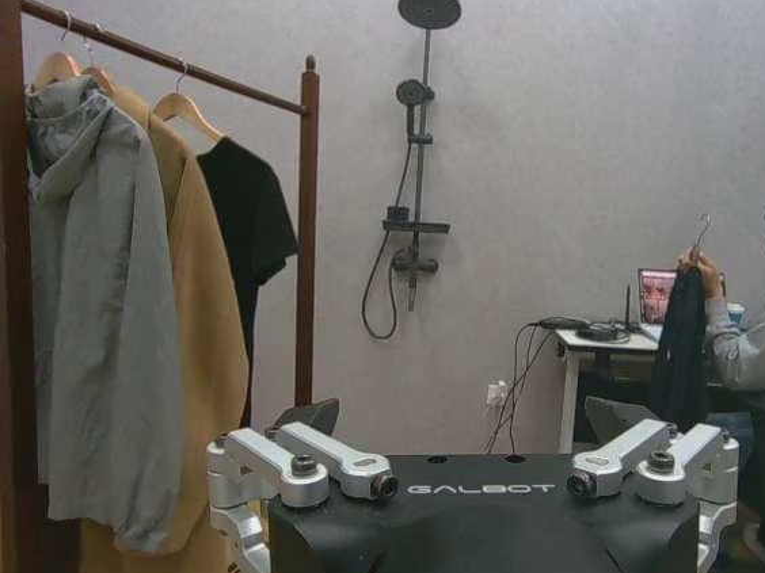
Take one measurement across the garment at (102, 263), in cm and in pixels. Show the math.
Real size ~ 65.8 cm
Edge pixels: (95, 82), (115, 537)
Apparent size = sqrt((115 - 95)**2 + (537 - 82)**2) = 455 px
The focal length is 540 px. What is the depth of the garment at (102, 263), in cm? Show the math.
Depth = focal length * real size / apparent size = 540 * 65.8 / 455 = 78.1 cm
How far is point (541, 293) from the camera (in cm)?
226.0
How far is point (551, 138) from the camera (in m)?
2.195
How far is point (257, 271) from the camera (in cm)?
102.6
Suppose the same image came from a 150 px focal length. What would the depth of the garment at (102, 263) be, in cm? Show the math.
Depth = focal length * real size / apparent size = 150 * 65.8 / 455 = 21.7 cm
